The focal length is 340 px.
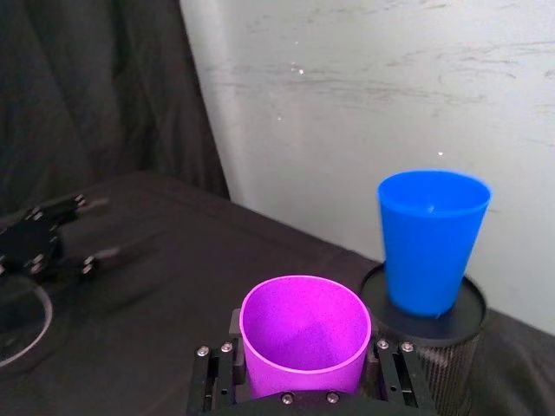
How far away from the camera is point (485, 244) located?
0.61 metres

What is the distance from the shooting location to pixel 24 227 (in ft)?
1.11

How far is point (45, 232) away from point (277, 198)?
0.69 m

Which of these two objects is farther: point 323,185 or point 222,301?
point 323,185

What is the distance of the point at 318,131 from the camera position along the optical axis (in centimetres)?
77.7

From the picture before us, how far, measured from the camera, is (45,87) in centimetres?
70.0

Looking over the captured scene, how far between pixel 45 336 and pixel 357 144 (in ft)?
2.02

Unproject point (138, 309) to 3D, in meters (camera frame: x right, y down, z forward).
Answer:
(-0.161, 0.119, 0.397)

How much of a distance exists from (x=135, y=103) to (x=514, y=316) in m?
0.93

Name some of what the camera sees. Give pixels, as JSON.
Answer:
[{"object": "black mesh holder", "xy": [434, 343]}]

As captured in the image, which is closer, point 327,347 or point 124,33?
point 327,347

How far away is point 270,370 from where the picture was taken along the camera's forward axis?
11.9 cm

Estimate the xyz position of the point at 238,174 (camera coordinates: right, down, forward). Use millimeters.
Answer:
(-121, -107, 1077)

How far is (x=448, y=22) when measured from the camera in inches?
20.13

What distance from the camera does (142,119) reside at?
847 mm

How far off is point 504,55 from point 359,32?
0.24 m

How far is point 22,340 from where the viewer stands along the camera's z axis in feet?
1.22

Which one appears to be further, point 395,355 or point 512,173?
point 512,173
